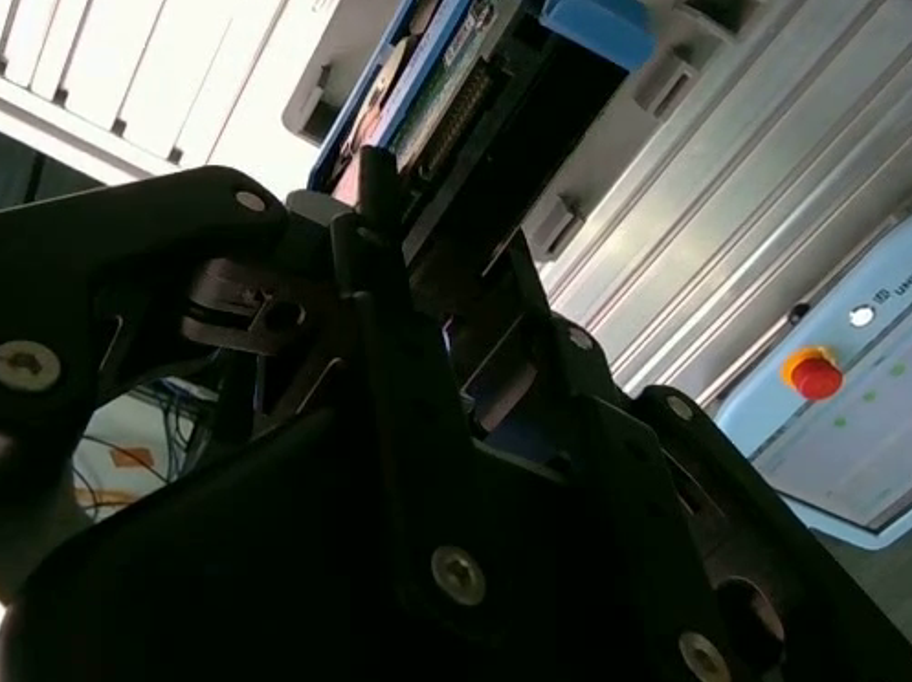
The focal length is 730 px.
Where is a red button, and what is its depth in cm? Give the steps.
Position in the image: (817, 378)
Edges: (800, 363), (832, 395)
Size in the image = sqrt((832 - 800)**2 + (395 - 363)**2) = 45 px
Real size ~ 3.0 cm
Distance from the camera = focal length * real size / size in the image = 730 * 3.0 / 45 = 48.7 cm
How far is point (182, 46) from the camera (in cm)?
44.4
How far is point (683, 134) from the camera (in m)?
0.460
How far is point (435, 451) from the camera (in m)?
0.081
